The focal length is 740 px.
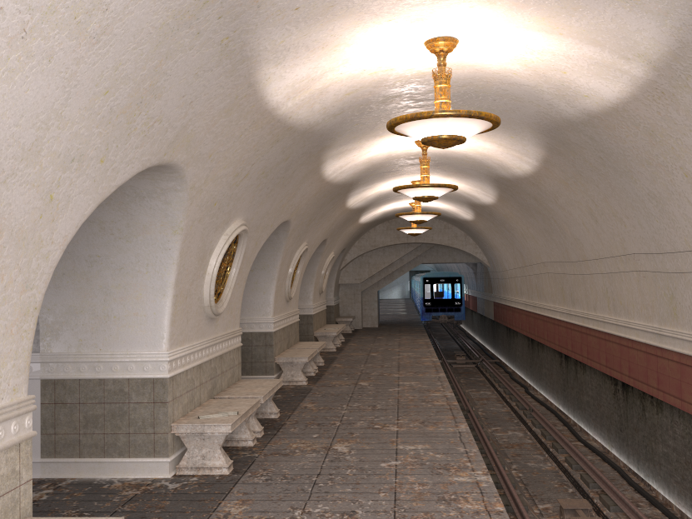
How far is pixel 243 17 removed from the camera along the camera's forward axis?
15.5 feet

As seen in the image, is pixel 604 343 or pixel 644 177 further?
pixel 604 343

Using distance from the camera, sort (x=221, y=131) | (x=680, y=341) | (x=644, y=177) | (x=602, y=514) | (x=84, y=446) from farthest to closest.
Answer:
(x=602, y=514) → (x=680, y=341) → (x=644, y=177) → (x=84, y=446) → (x=221, y=131)

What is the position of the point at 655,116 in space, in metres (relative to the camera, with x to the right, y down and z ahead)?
(2.77, -1.28, 6.55)

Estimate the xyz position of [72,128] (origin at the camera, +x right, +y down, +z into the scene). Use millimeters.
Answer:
(-1538, -735, 4169)

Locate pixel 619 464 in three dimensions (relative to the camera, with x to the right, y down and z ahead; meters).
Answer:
(4.21, 3.15, 11.31)

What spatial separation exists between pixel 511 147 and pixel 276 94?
5.13 metres

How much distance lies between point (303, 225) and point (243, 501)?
7.53m

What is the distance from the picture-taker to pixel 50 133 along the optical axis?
4001 mm

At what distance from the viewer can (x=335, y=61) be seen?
254 inches

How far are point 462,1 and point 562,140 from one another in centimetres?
385

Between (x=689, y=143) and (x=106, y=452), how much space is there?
621cm

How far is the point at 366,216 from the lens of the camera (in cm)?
2075

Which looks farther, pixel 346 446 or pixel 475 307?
pixel 475 307

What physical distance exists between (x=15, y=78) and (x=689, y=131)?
5.32 m

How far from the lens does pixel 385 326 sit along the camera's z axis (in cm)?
2867

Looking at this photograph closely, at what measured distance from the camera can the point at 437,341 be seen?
32.9 m

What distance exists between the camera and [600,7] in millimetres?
5245

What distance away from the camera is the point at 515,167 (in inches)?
463

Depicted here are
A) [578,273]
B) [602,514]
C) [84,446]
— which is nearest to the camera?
[84,446]

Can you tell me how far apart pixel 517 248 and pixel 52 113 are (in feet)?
51.1

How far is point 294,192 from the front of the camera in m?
10.7

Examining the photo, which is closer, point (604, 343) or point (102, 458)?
point (102, 458)
